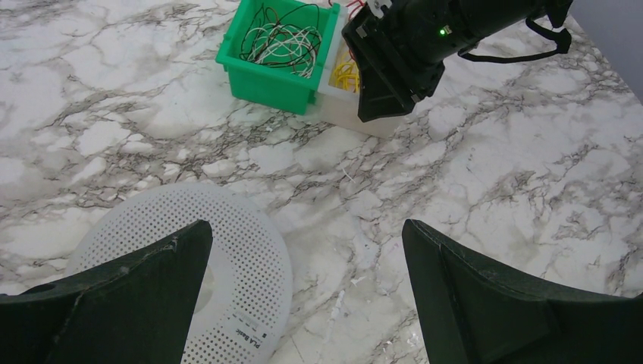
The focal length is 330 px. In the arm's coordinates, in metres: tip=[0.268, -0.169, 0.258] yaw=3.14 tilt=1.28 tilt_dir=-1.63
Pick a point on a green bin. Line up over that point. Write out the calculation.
Green bin: at (264, 85)
Where the gripper would land: (283, 278)
Error right in the picture ≈ -0.032 m
Error up in the picture ≈ 0.233 m
Picture right, in the arm's axes = (cos(yaw), sin(yaw)) = (cos(3.14), sin(3.14)) = (-1.000, 0.002)
Picture up, in the arm's axes = (-sin(yaw), cos(yaw)) = (-0.002, -1.000)
Move = error right · picture right + error up · picture up = -0.032 · (-1.000, 0.002) + 0.233 · (-0.002, -1.000) = (0.032, -0.233) m
Target = tip + move = (0.268, -0.169) + (0.032, -0.233) = (0.300, -0.402) m
Length of the move = √(0.032² + (-0.233)²) = 0.235 m
Already lined up (within 0.02 m)? 0.235 ≥ 0.02, so no
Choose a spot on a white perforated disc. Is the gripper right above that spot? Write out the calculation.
White perforated disc: at (242, 309)
Where the gripper would land: (283, 278)
Error right in the picture ≈ -0.036 m
Error up in the picture ≈ -0.027 m
Picture right, in the arm's axes = (cos(yaw), sin(yaw)) = (cos(3.14), sin(3.14)) = (-1.000, 0.002)
Picture up, in the arm's axes = (-sin(yaw), cos(yaw)) = (-0.002, -1.000)
Move = error right · picture right + error up · picture up = -0.036 · (-1.000, 0.002) + (-0.027) · (-0.002, -1.000) = (0.036, 0.027) m
Target = tip + move = (0.268, -0.169) + (0.036, 0.027) = (0.304, -0.142) m
Length of the move = √(0.036² + 0.027²) = 0.045 m
Lined up (within 0.02 m)? 0.045 ≥ 0.02, so no
